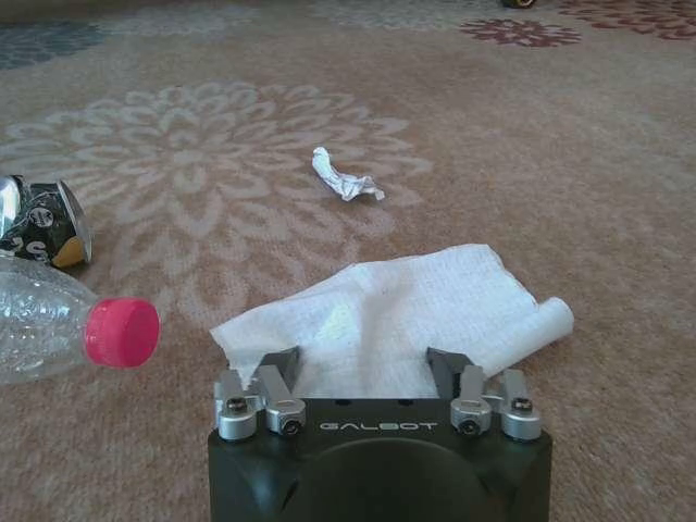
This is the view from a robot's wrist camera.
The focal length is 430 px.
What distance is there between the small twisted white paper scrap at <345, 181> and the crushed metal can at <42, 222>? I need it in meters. It comes to 0.203 m.
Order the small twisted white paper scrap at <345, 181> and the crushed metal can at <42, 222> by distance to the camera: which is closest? the crushed metal can
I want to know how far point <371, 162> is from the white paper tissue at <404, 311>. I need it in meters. The distance is about 0.194 m.
